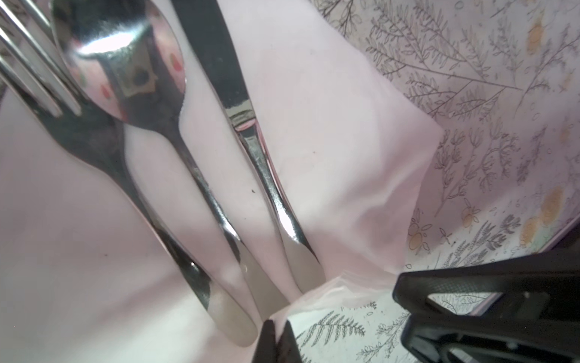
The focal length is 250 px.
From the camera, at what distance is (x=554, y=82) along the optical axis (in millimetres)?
222

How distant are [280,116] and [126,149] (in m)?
0.065

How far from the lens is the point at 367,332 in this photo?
0.586 feet

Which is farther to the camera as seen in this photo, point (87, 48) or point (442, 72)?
point (442, 72)

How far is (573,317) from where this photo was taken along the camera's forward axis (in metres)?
0.112

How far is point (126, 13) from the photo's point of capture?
3.01 inches

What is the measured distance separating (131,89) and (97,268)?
0.066m

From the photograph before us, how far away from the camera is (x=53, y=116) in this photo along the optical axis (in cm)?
8.2

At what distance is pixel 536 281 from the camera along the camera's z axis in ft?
0.365

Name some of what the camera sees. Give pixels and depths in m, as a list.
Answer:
- spoon (118, 46): 0.078 m
- paper napkin (337, 149): 0.135 m
- fork (88, 139): 0.087 m
- table knife (204, 31): 0.098 m

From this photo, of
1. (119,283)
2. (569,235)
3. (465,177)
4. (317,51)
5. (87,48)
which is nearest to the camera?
(87,48)

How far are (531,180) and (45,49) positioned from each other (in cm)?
34.0

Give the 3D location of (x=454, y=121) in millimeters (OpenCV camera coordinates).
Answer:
(111, -38, 177)

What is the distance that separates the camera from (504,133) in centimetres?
20.6

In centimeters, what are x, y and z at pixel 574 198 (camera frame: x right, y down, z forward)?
(30.4, 1.8, 28.5)

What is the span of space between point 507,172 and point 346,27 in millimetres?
188

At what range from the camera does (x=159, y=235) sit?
0.338 ft

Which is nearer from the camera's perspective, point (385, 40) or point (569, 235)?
point (385, 40)
